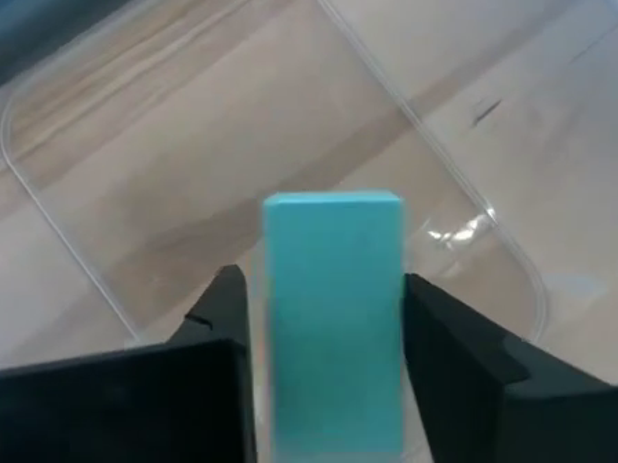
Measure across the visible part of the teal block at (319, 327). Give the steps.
Actual size ≈ 2.8 cm
Edges: (271, 328), (401, 326)
Size in the image = sqrt((401 - 271)^2 + (328 - 326)^2) = 130 px
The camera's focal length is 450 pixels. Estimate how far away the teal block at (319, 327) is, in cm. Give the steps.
Depth = focal length * actual size / size in the image = 450 * 2.8 / 130 = 9.7 cm
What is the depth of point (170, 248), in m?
0.148
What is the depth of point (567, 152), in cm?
16.0
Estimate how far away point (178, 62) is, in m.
0.154
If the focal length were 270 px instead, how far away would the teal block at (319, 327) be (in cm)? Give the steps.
Depth = focal length * actual size / size in the image = 270 * 2.8 / 130 = 5.8 cm
